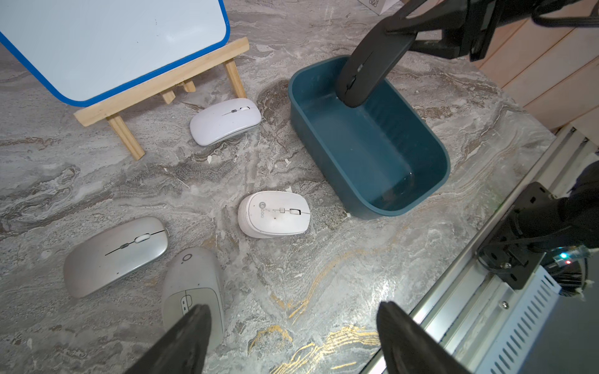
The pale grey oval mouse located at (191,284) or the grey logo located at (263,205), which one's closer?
The pale grey oval mouse, it seems.

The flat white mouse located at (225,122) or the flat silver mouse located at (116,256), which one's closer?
The flat silver mouse, it seems.

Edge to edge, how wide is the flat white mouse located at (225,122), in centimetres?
Around 5.6 cm, I'd say.

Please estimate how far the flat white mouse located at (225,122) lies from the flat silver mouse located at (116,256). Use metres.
approx 0.206 m

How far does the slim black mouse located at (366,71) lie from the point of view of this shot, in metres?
I'd estimate 0.261 m.

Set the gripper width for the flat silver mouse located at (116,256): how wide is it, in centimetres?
Somewhere near 5.7 cm.

